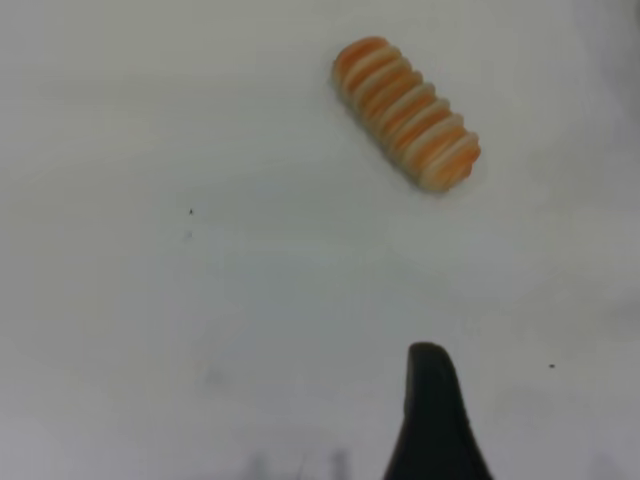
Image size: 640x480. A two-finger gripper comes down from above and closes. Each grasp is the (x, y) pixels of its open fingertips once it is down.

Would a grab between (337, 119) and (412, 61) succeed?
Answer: Yes

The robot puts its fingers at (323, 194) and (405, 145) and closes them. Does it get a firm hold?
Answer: No

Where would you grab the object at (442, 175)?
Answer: [[364, 151], [442, 95]]

